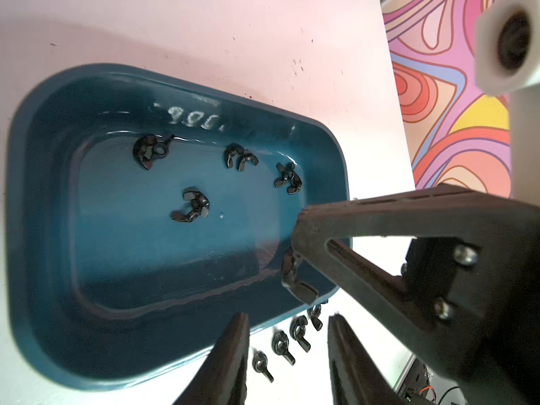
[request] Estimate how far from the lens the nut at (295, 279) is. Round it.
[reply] 11 cm
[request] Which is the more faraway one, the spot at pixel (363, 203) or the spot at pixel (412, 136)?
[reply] the spot at pixel (412, 136)
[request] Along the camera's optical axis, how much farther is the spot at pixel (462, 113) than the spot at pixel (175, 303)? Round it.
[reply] 27 cm
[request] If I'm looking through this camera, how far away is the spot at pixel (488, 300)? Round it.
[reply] 7 cm
